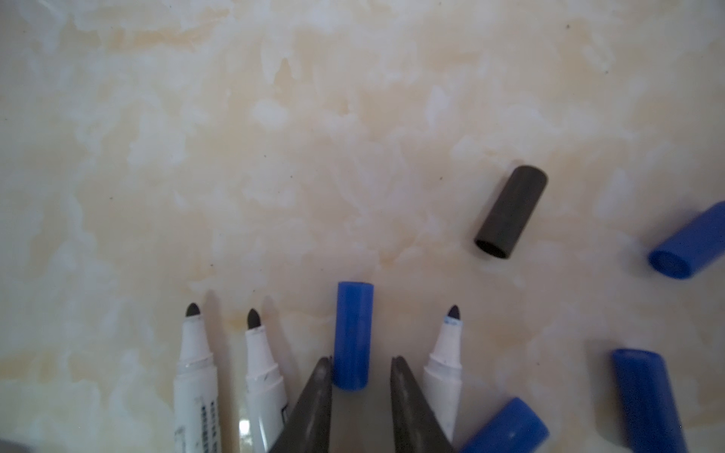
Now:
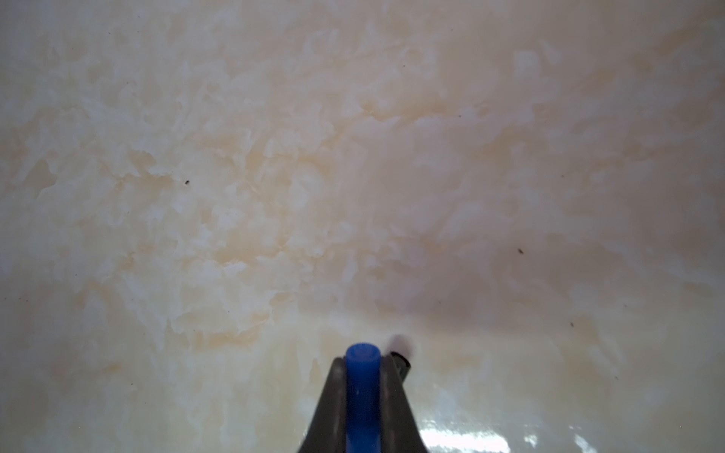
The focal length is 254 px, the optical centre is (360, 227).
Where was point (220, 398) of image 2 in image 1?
[138, 108]
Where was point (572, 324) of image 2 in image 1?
[570, 26]
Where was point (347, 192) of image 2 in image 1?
out of view
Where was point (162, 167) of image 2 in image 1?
out of view
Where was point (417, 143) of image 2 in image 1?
out of view
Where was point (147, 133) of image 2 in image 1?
out of view
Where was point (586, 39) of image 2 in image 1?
out of view
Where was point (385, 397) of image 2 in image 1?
on the gripper
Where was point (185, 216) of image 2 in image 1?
out of view
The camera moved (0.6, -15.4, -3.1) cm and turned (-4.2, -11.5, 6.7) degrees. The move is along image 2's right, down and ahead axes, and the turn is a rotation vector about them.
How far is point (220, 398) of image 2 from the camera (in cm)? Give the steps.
Same point in image 1: (138, 108)
Lens distortion: small, but non-square pixels can throw off triangulation
Depth by eye ≈ 16.4 cm
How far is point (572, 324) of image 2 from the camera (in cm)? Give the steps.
Same point in image 1: (570, 26)
Lens distortion: small, but non-square pixels can throw off triangulation
Depth by eye ≈ 12.3 cm
